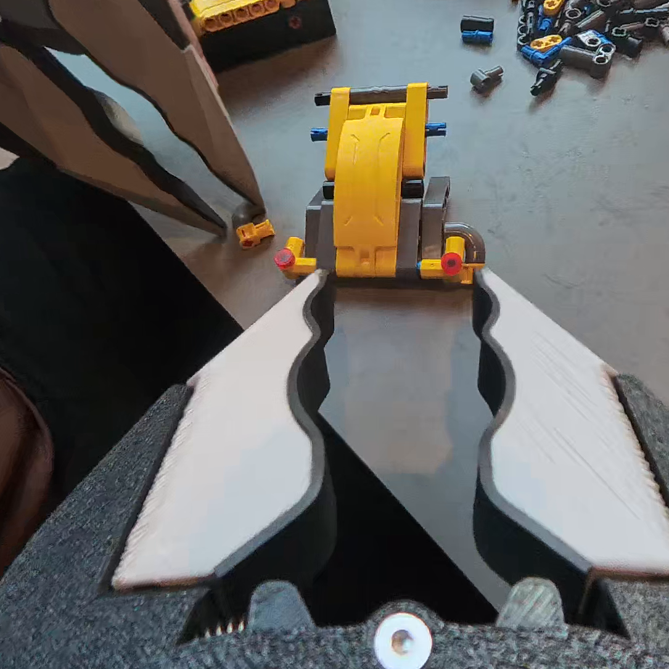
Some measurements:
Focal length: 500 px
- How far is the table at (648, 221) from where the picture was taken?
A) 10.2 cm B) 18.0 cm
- B
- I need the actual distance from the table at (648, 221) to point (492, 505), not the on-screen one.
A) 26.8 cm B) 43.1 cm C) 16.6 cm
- C
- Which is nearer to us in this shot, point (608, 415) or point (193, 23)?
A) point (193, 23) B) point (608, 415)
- B
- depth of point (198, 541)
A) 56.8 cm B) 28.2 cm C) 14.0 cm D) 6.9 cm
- D
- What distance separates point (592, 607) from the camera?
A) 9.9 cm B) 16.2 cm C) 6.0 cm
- C
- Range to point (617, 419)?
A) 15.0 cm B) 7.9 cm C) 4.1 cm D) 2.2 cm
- B
